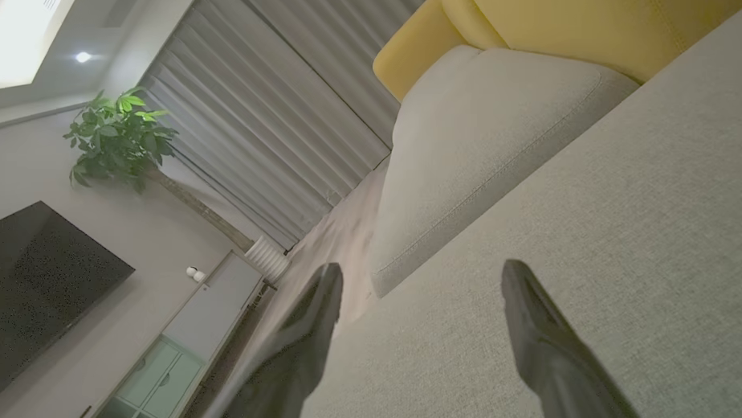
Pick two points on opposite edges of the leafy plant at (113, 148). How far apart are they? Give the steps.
True size ≈ 79.4 cm
Endpoints: (83, 185), (148, 107)
Size in pixels = √((148 - 83)² + (185 - 107)²) = 102 px
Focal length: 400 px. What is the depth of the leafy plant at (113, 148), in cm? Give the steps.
Depth = focal length × true size / size in pixels = 400 × 79.4 / 102 = 311.4 cm
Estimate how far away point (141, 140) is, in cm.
314.2
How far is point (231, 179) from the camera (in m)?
4.07
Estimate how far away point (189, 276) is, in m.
3.17
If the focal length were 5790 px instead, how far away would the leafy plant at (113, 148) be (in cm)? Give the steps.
Depth = focal length × true size / size in pixels = 5790 × 79.4 / 102 = 4507.1 cm
